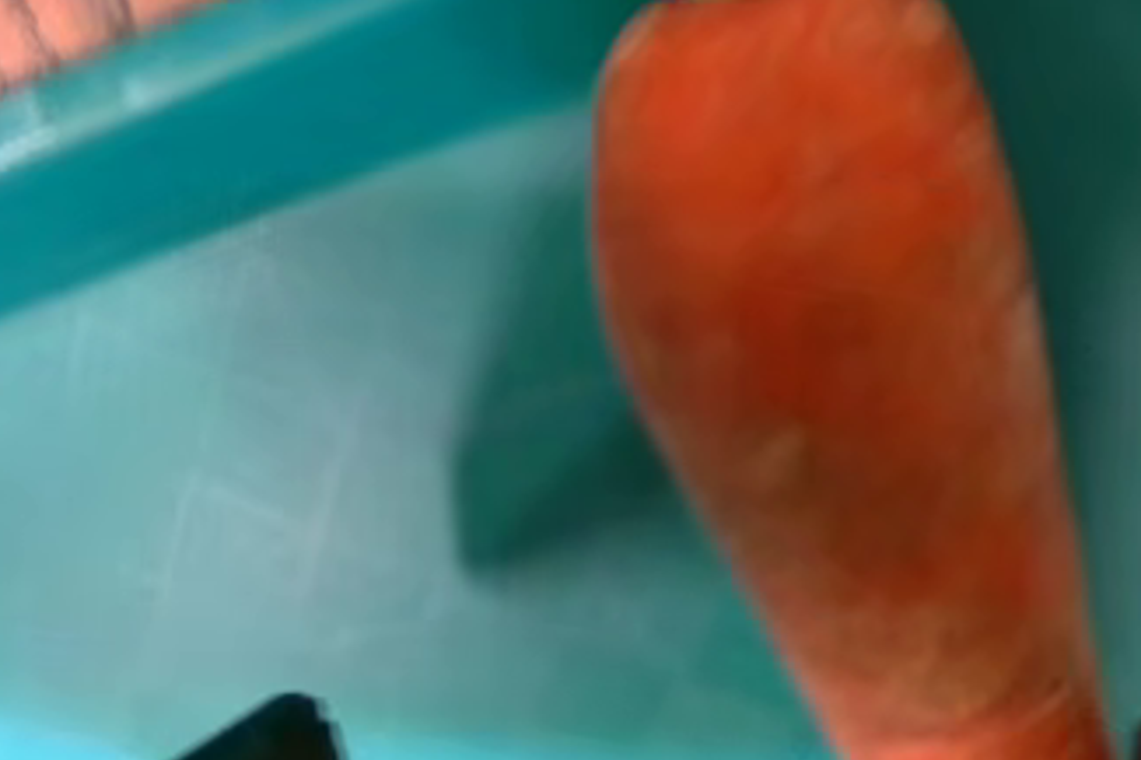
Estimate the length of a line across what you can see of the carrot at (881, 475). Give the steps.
Physical size: about 2.7 cm
Opposite edges: (698, 509), (1059, 442)
Apparent size = sqrt((1059 - 698)^2 + (509 - 442)^2) = 367 px
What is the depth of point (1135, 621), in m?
0.109
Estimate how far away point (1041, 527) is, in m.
0.085
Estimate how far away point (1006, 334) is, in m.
0.078
